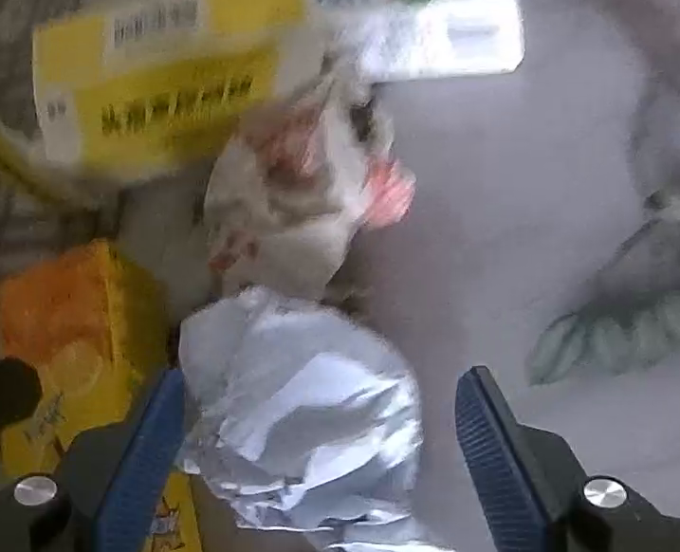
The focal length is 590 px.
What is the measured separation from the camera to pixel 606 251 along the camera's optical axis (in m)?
0.180

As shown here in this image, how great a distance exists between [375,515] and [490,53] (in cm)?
16.5

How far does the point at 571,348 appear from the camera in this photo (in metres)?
0.173

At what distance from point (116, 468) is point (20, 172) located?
0.546ft

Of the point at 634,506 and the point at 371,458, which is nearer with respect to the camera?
the point at 634,506

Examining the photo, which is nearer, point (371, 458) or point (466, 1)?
point (371, 458)

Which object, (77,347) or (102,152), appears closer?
(77,347)

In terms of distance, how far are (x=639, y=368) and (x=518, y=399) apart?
4.0 cm

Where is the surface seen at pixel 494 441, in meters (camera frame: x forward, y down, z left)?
(0.097, 0.029, -0.027)

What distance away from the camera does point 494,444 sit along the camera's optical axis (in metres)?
0.097

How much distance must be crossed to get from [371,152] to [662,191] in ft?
0.344

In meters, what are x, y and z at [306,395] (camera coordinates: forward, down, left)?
(0.126, 0.026, 0.007)

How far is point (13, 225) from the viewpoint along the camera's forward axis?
258 millimetres

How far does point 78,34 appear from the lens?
0.192 meters

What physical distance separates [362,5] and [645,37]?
11.9 cm

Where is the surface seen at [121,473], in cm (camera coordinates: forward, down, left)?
(8.4, 3.2, 3.4)

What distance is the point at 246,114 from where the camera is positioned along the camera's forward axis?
0.175 meters

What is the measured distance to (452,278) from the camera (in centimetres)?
19.2

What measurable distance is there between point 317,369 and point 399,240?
3.39 inches

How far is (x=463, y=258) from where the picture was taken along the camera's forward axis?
0.193 m

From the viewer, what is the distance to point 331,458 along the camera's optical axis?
123 millimetres

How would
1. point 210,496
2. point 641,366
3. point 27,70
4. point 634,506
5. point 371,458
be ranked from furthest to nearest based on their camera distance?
point 27,70, point 210,496, point 641,366, point 371,458, point 634,506

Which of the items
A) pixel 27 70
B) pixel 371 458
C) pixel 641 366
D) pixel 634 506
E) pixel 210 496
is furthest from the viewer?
pixel 27 70
